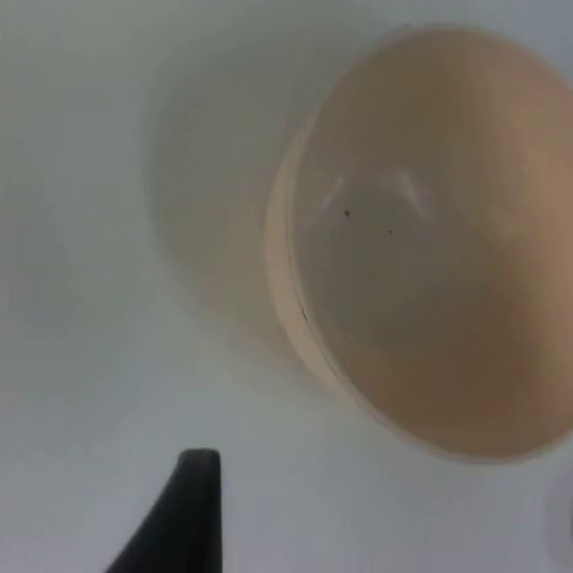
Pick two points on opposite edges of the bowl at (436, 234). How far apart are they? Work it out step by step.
Real size ≈ 13.8 cm
Edges: (434, 28), (434, 447)
Size in pixels = 447 - 28 = 419 px
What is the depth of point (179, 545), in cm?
8.7
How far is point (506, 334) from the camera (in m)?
0.299
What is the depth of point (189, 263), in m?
0.281
